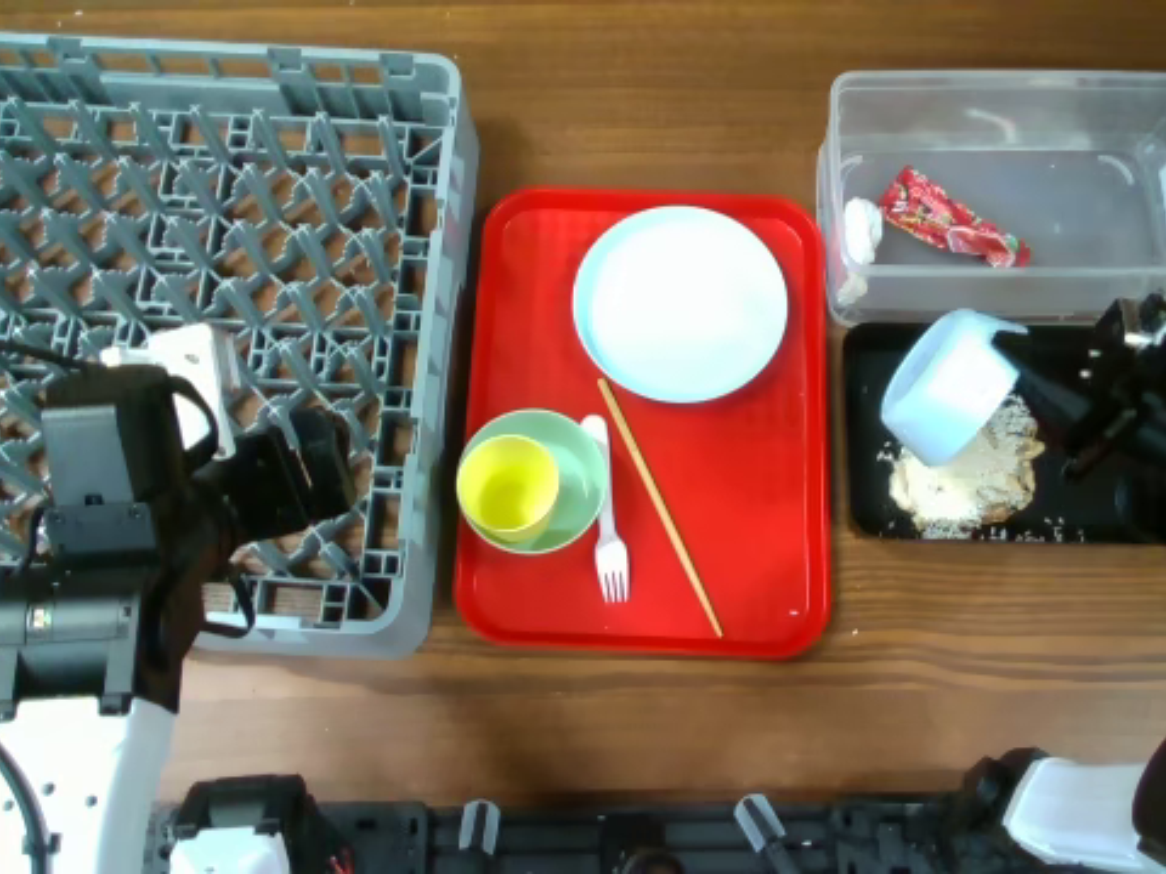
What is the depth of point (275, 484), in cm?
64.3
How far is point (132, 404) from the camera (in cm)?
52.5
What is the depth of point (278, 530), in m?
0.653
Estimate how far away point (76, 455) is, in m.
0.511
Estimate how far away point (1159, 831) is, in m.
0.455
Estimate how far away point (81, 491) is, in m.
0.517
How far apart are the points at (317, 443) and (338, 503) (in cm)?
3.9
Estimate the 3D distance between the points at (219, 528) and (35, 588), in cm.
11.9
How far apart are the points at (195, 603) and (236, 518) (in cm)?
9.4
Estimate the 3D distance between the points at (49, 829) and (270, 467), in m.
0.243
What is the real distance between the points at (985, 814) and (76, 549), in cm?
56.4
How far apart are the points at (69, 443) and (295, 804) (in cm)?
30.1
